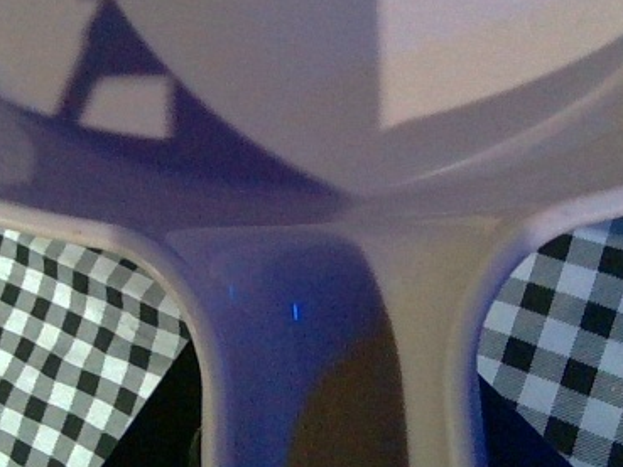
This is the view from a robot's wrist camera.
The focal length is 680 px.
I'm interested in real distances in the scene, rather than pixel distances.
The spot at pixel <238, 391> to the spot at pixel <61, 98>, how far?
Approx. 0.113 m.

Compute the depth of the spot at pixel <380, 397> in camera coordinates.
Approx. 0.080 m.

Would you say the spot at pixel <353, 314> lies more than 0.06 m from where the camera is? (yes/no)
Yes.

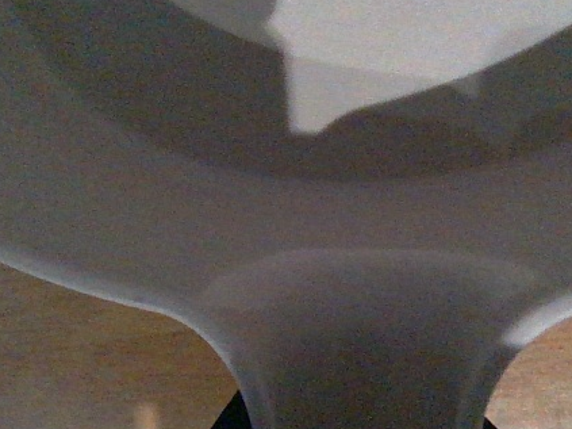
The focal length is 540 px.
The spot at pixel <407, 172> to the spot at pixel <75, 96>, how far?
Approx. 0.079 m.

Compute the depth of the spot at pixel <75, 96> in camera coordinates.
Approx. 0.128 m.

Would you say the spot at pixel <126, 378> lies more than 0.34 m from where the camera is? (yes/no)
No.

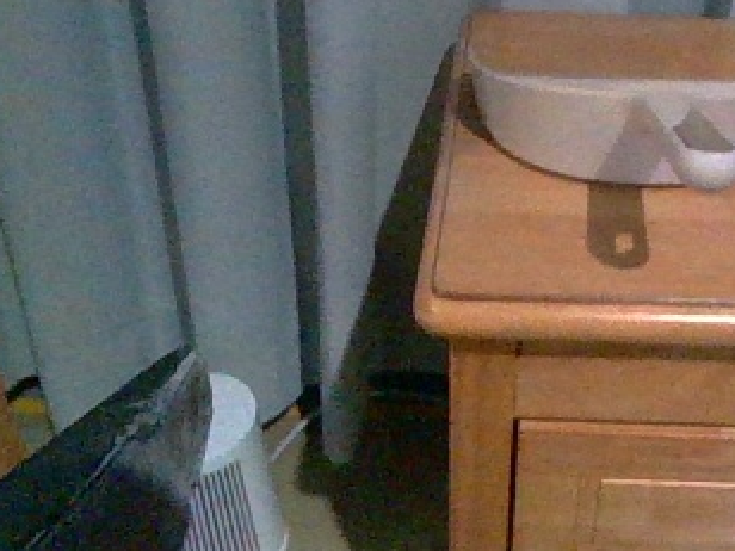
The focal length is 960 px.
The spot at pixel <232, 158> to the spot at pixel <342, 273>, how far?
Approx. 0.148 m.

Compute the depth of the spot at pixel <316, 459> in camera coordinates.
Approx. 1.049 m.

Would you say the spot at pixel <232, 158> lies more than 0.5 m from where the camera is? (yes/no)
Yes.

